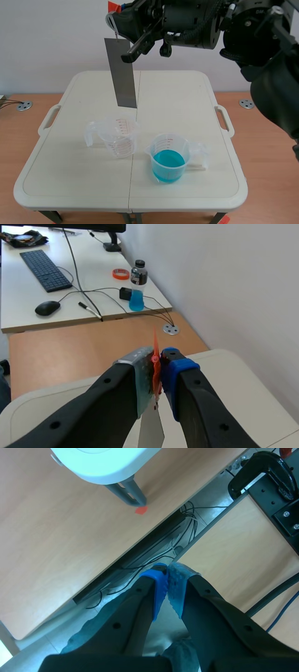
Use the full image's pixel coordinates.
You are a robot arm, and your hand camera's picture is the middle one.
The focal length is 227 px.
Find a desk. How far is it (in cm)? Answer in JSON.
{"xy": [27, 299], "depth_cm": 94.2}
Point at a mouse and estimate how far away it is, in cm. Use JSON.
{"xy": [47, 308], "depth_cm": 89.8}
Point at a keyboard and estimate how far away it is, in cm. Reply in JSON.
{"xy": [46, 268], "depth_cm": 112.1}
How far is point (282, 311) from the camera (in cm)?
62.7
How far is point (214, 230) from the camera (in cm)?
79.2
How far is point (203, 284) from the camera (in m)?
0.908
